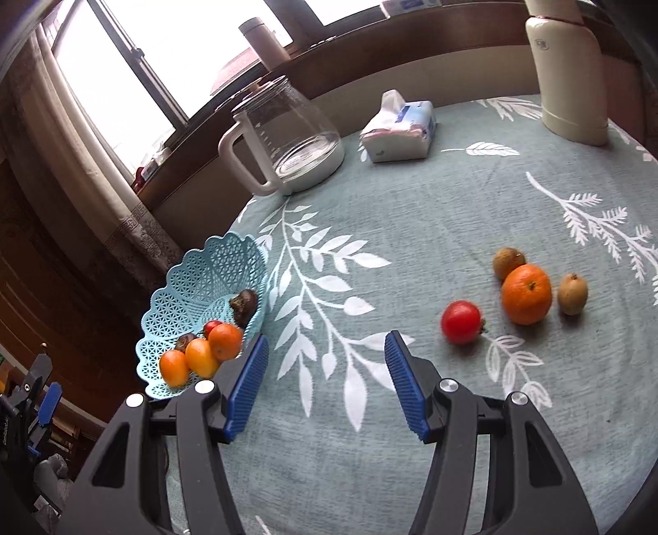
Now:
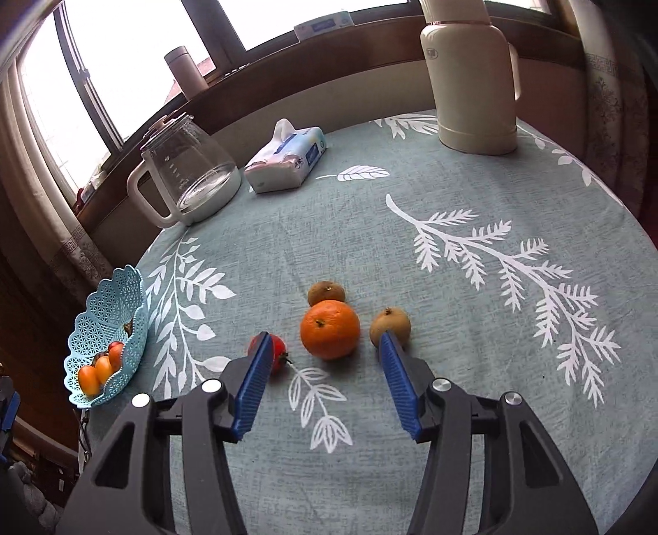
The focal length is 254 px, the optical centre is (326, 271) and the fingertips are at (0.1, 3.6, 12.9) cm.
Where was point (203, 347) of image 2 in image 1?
[357, 323]
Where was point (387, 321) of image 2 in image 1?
[575, 285]
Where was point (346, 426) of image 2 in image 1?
[546, 389]
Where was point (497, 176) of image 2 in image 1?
[605, 166]
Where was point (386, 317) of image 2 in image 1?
[574, 281]
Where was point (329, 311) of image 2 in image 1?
[536, 274]
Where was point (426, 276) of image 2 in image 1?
[581, 249]
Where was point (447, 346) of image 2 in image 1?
[607, 310]
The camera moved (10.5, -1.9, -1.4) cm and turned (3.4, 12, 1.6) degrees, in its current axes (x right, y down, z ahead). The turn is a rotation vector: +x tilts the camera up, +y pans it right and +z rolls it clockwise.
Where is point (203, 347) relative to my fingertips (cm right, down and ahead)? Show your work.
Match in image 1: (357, 323)
Lens distortion: too large to triangulate
Depth by eye: about 21.9 cm
Right of the camera: about -12.1 cm
Down from the camera: about 7.4 cm
From the fingertips = (right, down, depth) - fingertips = (-12.1, 7.4, 21.9) - (0.1, 3.6, 12.9) = (-12.2, 3.8, 9.0) cm
Between the fingers? no
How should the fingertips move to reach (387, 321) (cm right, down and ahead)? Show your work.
Match in image 1: (575, 285)
Lens distortion: too large to triangulate
Depth by eye: about 15.0 cm
Right of the camera: about 3.7 cm
Down from the camera: about 3.1 cm
From the fingertips = (right, down, depth) - fingertips = (3.7, 3.1, 15.0) - (0.1, 3.6, 12.9) = (3.6, -0.5, 2.1) cm
Between the fingers? no
